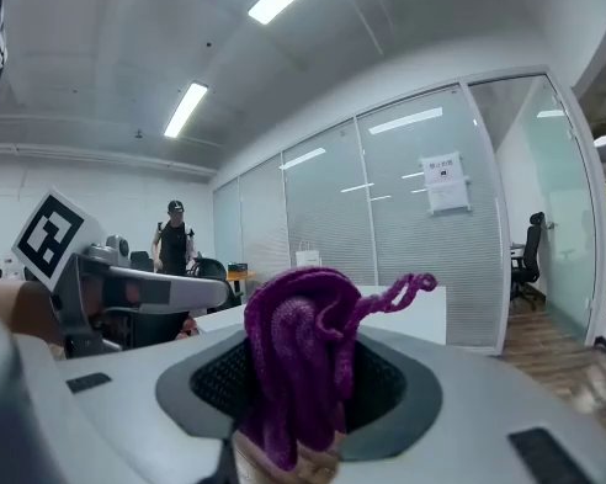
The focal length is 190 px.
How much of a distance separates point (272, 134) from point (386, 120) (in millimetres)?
1636

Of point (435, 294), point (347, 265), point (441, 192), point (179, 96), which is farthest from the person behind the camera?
point (179, 96)

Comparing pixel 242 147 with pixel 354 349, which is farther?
pixel 242 147

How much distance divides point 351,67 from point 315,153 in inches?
45.26

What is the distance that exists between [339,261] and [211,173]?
3272 mm

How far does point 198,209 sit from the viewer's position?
140.91 inches

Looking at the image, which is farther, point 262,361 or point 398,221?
point 398,221

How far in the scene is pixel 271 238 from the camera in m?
2.553

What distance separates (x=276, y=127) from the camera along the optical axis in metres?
2.421

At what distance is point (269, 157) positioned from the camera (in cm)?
249.3

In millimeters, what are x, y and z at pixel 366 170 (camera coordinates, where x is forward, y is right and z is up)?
(1660, 607, 678)

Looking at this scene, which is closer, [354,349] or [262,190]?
[354,349]

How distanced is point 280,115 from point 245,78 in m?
0.768

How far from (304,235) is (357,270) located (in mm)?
740

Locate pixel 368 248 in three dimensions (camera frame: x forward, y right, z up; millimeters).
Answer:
(1702, 619, -60)

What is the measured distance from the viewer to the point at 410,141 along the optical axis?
1379mm

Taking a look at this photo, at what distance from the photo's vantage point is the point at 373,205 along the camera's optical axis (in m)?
1.645

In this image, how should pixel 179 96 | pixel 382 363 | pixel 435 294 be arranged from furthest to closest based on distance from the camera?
pixel 179 96 → pixel 435 294 → pixel 382 363

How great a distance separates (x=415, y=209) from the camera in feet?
4.652

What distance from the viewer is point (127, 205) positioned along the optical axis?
2624 millimetres

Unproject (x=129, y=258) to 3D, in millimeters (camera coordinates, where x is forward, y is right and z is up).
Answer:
(2559, -3040, -307)

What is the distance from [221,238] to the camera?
3514mm

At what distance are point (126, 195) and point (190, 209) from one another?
51.06 inches
